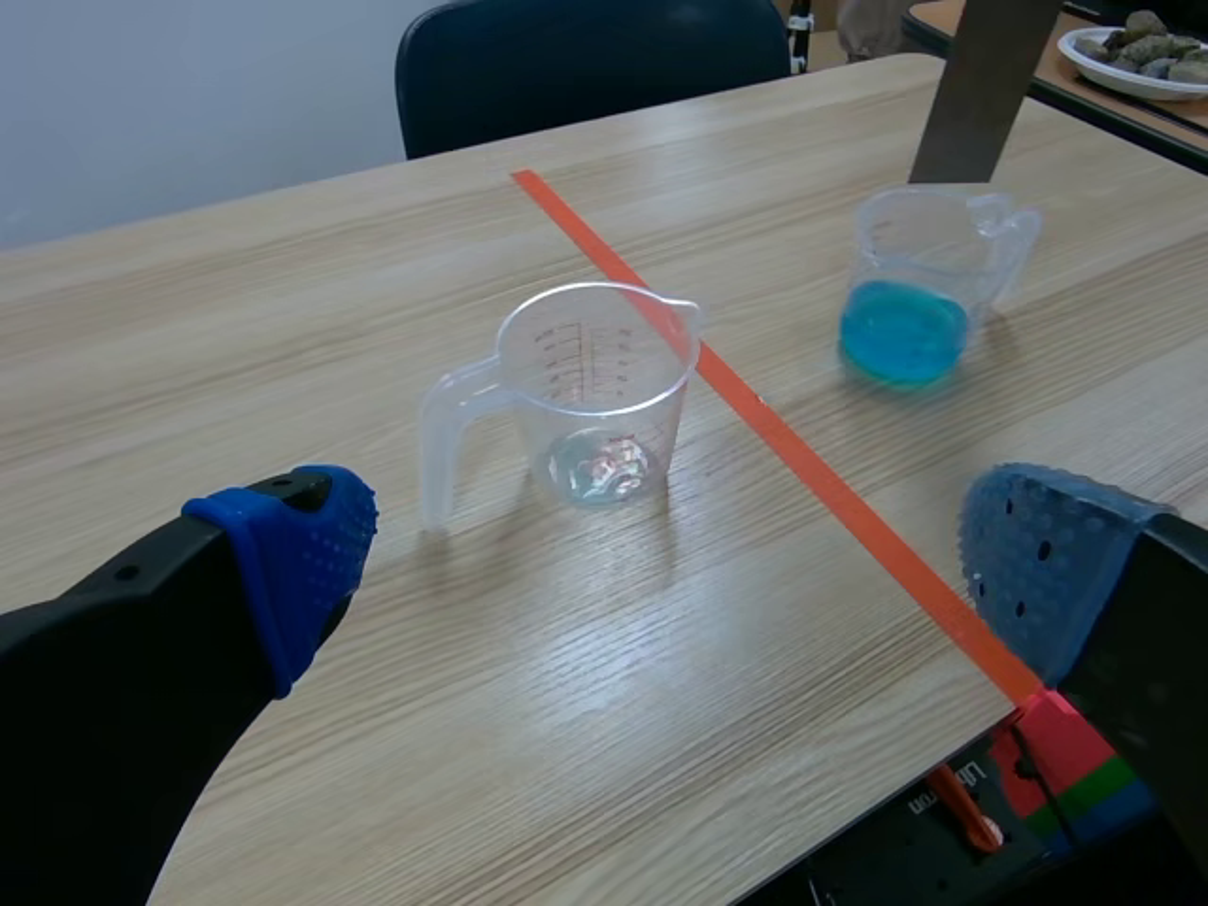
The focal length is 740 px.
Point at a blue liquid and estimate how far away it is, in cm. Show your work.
Location: (903, 331)
Edge pixels: (845, 315), (959, 353)
Size in the image = √((959 - 845)² + (353 - 315)²) = 120 px
True size ≈ 7.1 cm
Depth = focal length × true size / size in the image = 740 × 7.1 / 120 = 43.8 cm
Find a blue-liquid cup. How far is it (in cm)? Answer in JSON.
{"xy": [946, 253], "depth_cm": 46.3}
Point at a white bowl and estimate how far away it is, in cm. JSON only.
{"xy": [1156, 89], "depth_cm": 72.7}
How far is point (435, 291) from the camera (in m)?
0.523
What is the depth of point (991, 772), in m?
0.314
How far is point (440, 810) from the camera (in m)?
0.293
